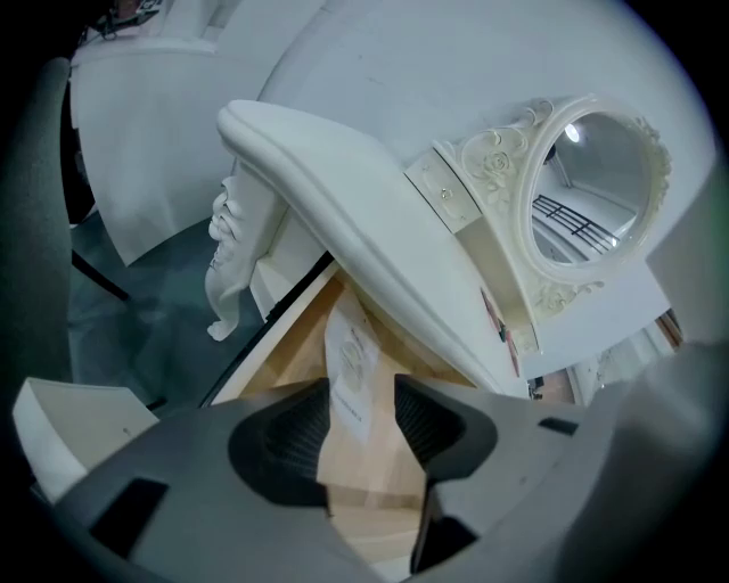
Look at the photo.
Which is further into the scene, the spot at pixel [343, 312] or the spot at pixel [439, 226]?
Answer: The farther one is the spot at pixel [439, 226].
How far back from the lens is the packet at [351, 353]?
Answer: 8.2in from the camera.
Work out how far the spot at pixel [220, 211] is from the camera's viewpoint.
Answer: It's about 6.1in away.
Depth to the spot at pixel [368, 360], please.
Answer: Approximately 8.8in.
